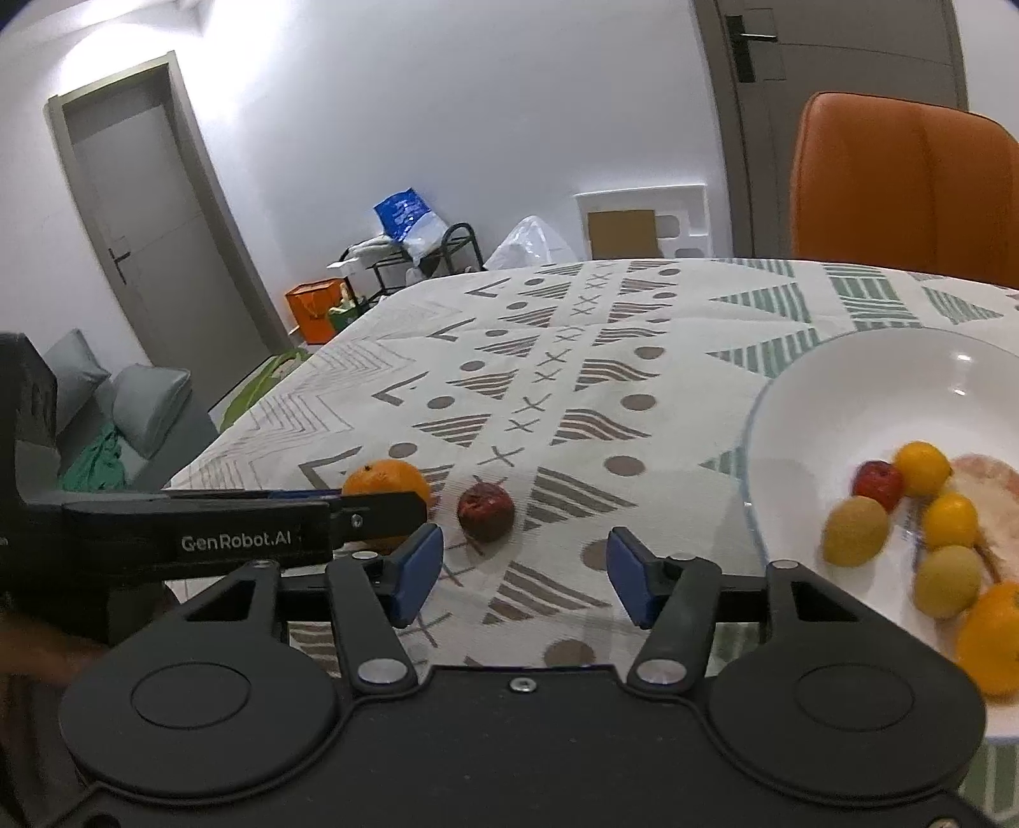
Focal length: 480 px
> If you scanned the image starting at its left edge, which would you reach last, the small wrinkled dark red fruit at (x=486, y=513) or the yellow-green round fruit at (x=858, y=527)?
The yellow-green round fruit.
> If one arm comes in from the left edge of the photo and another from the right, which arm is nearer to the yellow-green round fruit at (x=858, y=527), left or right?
Right.
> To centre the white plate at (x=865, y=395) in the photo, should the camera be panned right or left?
Right.
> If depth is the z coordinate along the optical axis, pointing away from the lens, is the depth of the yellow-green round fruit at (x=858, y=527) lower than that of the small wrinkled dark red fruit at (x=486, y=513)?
Yes.
